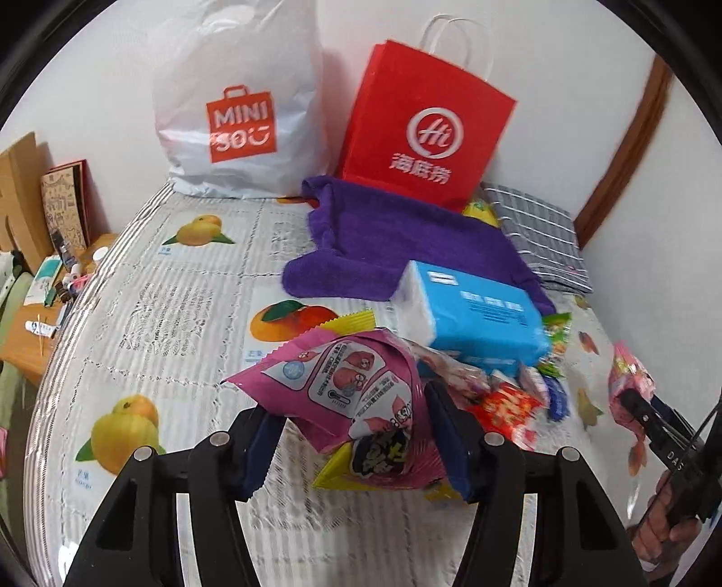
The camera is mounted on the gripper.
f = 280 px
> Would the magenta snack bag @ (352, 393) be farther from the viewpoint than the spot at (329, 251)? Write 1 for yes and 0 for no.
0
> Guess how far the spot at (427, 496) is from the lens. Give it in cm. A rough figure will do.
Approx. 15 cm.
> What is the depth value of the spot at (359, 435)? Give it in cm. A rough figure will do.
Approx. 8 cm.
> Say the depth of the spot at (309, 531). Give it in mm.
Approx. 128 mm.
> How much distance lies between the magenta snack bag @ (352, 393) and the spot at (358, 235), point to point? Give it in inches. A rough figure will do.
Approx. 11 in.
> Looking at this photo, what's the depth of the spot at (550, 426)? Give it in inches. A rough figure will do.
Approx. 9 in.
